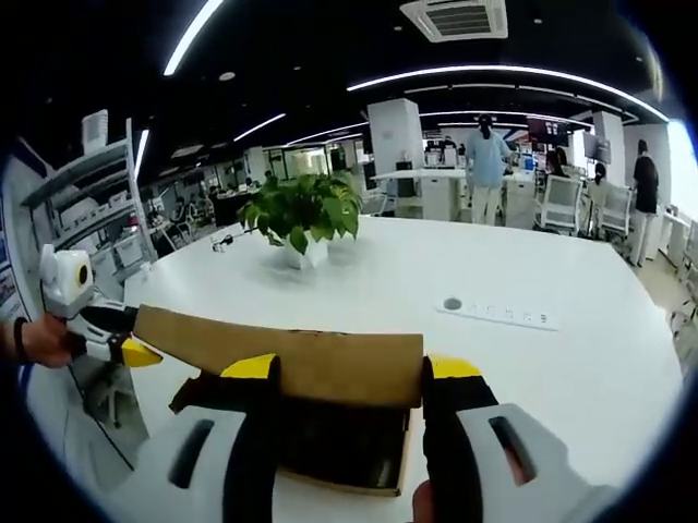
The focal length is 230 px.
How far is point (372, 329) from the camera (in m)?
0.427
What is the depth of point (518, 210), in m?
2.163
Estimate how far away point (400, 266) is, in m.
0.639
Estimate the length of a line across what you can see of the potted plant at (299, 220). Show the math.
Actual size ≈ 27.3 cm
Edge pixels: (277, 246), (338, 177)
Size in pixels = sqrt((338 - 277)^2 + (246 - 177)^2) = 92 px
